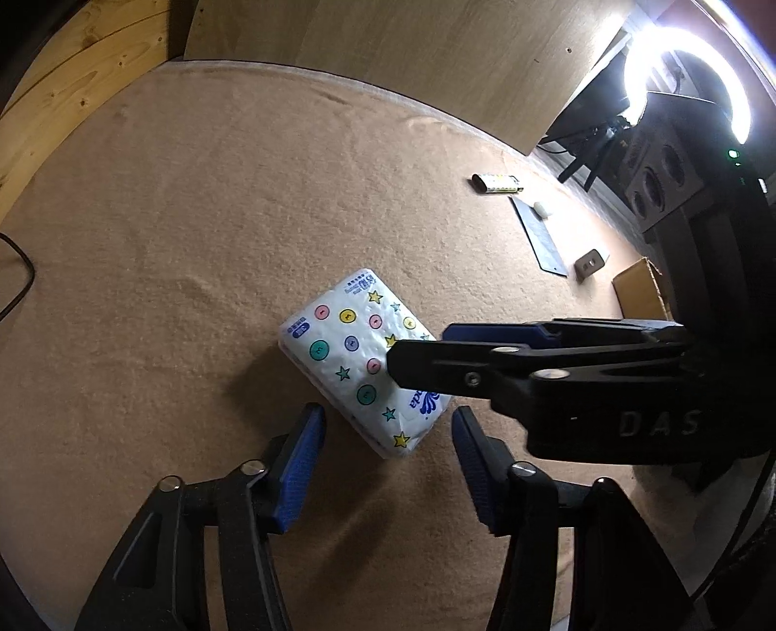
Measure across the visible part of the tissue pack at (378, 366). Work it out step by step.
True size ~ 7.3 cm
Opposite edges: (316, 299), (433, 425)
Apparent size = sqrt((433 - 316)**2 + (425 - 299)**2) = 172 px
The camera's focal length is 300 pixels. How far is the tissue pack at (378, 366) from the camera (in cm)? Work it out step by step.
Distance = focal length * true size / apparent size = 300 * 7.3 / 172 = 12.7 cm
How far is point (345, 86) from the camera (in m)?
0.275
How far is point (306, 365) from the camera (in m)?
0.115
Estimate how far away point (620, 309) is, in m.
0.319
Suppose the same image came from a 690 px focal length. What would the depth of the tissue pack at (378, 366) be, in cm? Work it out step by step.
Distance = focal length * true size / apparent size = 690 * 7.3 / 172 = 29.3 cm
